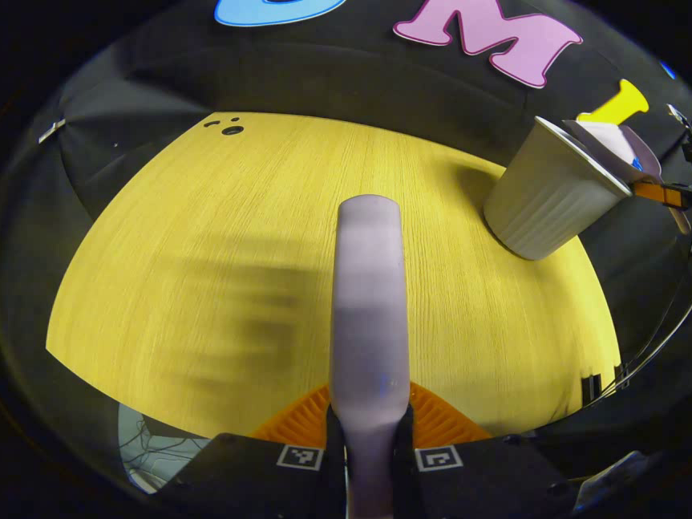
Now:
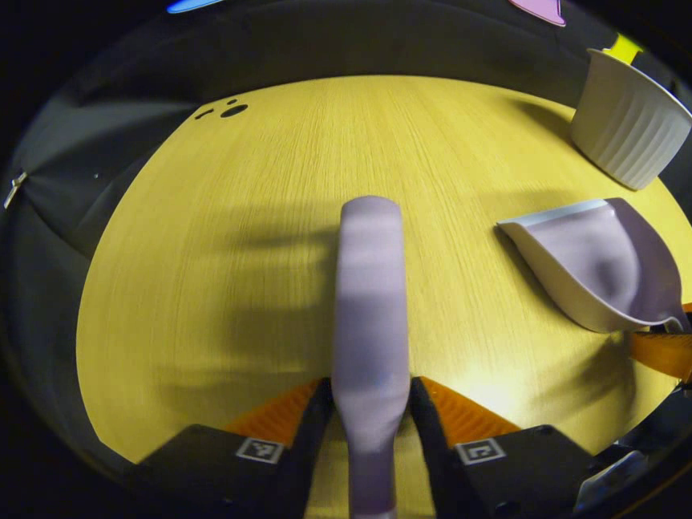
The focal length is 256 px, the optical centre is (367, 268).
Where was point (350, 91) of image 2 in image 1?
[320, 136]
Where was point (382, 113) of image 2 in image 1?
[327, 163]
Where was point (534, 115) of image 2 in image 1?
[462, 181]
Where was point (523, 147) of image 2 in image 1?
[423, 206]
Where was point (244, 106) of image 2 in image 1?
[241, 127]
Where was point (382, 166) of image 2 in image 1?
[299, 205]
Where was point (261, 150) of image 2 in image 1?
[234, 173]
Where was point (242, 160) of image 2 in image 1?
[220, 177]
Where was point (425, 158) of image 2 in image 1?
[331, 205]
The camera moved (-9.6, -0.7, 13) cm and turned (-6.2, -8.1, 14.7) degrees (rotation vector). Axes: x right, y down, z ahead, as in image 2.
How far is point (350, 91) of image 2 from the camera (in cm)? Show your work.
Match in image 1: (320, 136)
Lens distortion: too large to triangulate
Depth ≈ 34.2 cm
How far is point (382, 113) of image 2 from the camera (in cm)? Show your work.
Match in image 1: (327, 163)
Lens distortion: too large to triangulate
Depth ≈ 29.7 cm
